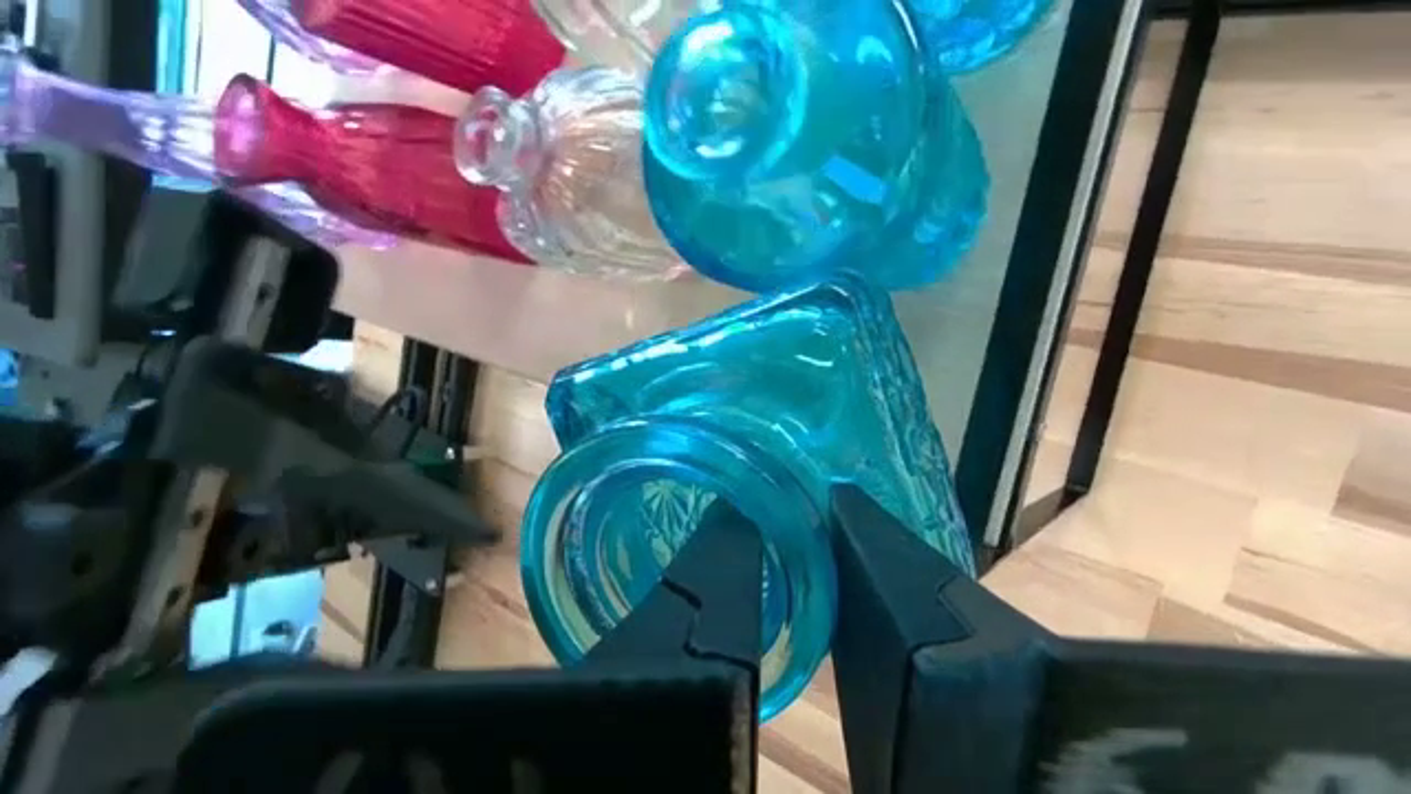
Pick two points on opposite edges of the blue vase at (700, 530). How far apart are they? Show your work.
Physical size ≈ 7.5 cm
Edge pixels: (527, 593), (940, 444)
Size in pixels = √((940 − 527)² + (593 − 444)²) = 439 px
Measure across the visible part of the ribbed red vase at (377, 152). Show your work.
Physical size ≈ 4.4 cm
Edge pixels: (362, 223), (388, 104)
Size in pixels = √((388 − 362)² + (223 − 104)²) = 122 px
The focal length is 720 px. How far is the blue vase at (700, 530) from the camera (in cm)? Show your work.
Distance = focal length × physical size ÷ size in pixels = 720 × 7.5 ÷ 439 = 12.3 cm
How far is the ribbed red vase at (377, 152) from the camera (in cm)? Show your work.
Distance = focal length × physical size ÷ size in pixels = 720 × 4.4 ÷ 122 = 26.0 cm
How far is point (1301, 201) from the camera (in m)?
0.274
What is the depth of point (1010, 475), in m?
0.169
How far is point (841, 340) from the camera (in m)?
0.116
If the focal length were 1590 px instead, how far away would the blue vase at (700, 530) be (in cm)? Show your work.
Distance = focal length × physical size ÷ size in pixels = 1590 × 7.5 ÷ 439 = 27.2 cm
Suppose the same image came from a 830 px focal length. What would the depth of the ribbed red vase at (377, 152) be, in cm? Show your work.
Distance = focal length × physical size ÷ size in pixels = 830 × 4.4 ÷ 122 = 29.9 cm
